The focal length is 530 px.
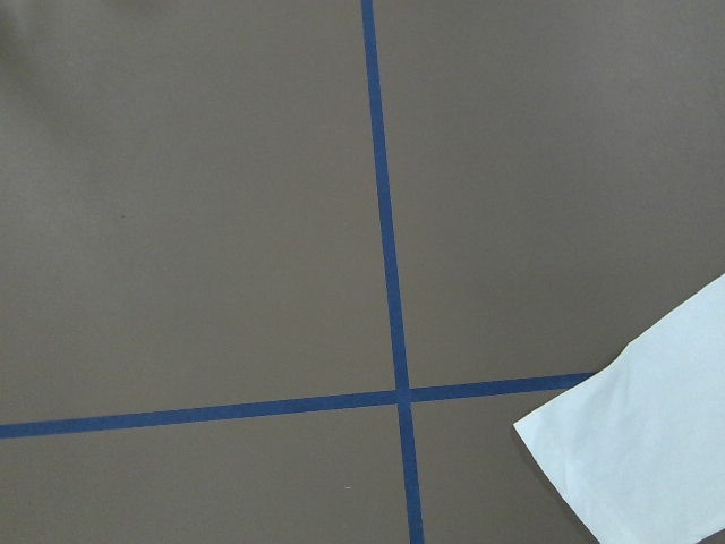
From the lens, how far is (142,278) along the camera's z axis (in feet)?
1.346

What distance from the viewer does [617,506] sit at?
1.197 ft

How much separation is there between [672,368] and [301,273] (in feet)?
0.926

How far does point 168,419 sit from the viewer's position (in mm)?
388

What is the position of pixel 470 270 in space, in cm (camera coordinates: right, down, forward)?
(8.3, -0.4, 40.4)

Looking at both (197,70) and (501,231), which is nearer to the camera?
(501,231)

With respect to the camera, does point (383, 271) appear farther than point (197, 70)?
No

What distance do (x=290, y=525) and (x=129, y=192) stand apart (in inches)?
11.19

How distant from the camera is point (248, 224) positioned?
1.366 feet

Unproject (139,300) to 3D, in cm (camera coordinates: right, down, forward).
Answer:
(-17.2, 2.0, 40.7)

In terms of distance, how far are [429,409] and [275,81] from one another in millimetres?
293

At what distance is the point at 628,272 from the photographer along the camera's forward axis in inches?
15.76

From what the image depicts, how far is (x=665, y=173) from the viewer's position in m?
0.415

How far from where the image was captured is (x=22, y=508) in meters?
0.378

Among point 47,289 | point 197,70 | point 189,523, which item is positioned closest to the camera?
point 189,523

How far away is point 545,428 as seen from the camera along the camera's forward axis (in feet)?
1.237

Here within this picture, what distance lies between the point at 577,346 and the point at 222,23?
1.293ft

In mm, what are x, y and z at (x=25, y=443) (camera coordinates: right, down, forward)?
(-249, 124, 387)

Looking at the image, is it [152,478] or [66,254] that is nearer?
[152,478]

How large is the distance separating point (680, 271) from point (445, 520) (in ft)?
0.836

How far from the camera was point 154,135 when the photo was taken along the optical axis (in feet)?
1.425

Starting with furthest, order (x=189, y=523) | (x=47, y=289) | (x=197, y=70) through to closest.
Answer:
(x=197, y=70), (x=47, y=289), (x=189, y=523)

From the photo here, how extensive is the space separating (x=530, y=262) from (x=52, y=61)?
0.435m
